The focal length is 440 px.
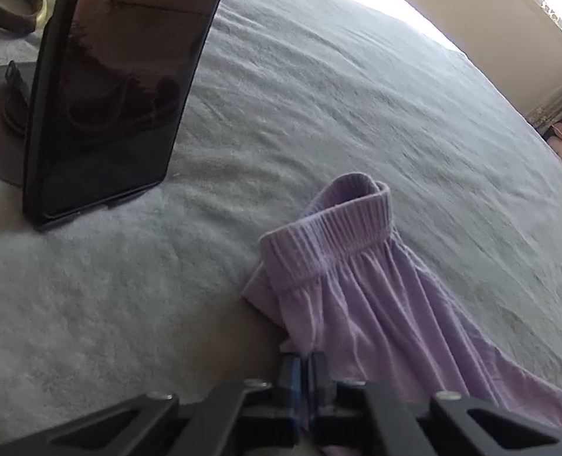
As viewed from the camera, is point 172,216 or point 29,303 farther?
point 172,216

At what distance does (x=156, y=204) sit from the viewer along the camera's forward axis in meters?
0.190

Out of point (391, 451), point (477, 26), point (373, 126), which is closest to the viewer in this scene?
point (391, 451)

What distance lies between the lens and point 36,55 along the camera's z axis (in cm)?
19.9

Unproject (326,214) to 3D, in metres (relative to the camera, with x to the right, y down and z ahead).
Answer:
(0.019, -0.006, 0.185)

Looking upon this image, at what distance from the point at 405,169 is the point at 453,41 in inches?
90.11

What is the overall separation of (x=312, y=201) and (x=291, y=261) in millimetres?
77

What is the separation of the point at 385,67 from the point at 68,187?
48.2 centimetres

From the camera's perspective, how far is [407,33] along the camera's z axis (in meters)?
0.865

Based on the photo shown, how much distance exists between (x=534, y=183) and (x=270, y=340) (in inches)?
30.83

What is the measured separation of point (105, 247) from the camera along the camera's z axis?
6.16 inches

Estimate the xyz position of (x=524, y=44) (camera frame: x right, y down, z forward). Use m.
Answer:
(1.374, -1.083, 2.085)

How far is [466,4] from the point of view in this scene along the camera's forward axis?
6.904 ft

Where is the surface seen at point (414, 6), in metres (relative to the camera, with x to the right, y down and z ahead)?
(0.746, -1.290, 2.211)

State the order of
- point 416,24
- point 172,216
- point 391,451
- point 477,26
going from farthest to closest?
1. point 477,26
2. point 416,24
3. point 172,216
4. point 391,451

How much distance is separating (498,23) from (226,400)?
265.2cm

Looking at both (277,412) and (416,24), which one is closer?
(277,412)

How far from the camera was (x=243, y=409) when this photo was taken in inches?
3.66

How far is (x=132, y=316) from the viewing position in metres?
0.143

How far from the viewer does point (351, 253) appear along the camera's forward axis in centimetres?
19.1

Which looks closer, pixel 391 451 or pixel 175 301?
pixel 391 451

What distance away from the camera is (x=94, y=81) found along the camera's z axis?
13.5 centimetres

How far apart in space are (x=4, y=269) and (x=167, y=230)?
0.073 metres
